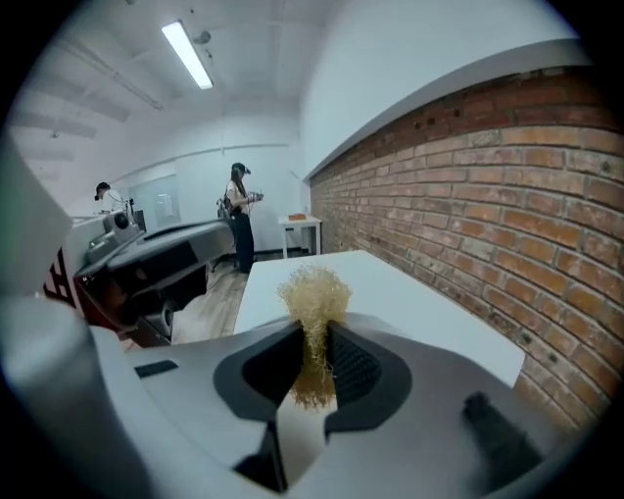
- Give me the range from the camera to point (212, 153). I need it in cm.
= 215.5
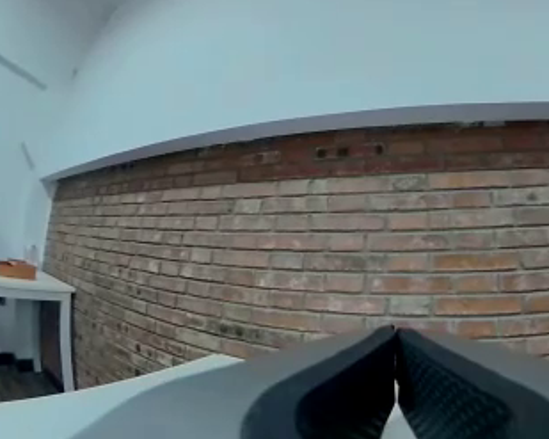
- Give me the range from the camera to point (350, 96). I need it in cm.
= 70.4
